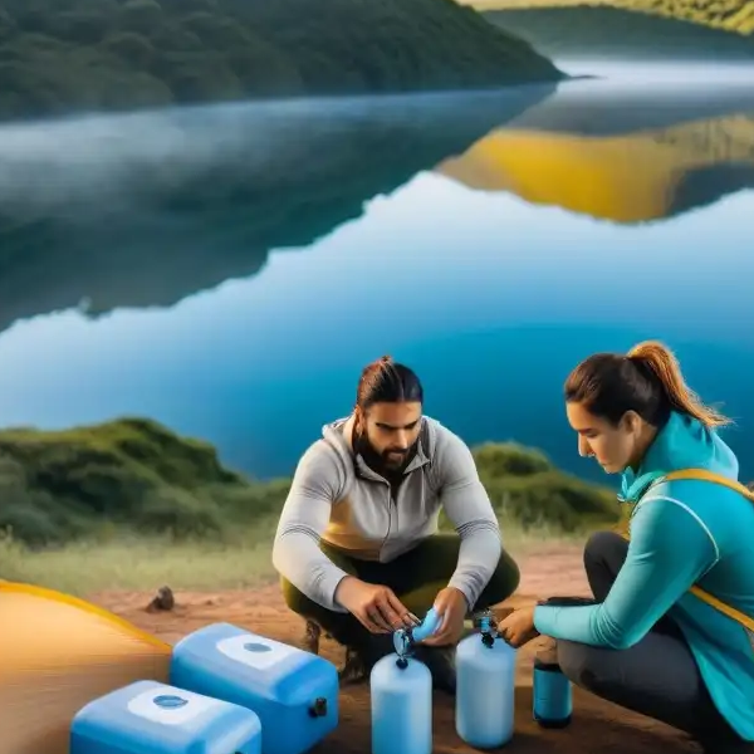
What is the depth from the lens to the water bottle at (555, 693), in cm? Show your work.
Edges: (553, 663), (552, 727)
Real size across the line of sight: about 23.8 cm
Size in the image = sqrt((553 - 552)^2 + (727 - 663)^2) = 64 px
Focal length: about 1040 px
Distance from the camera = focal length * real size / size in the image = 1040 * 23.8 / 64 = 386.8 cm
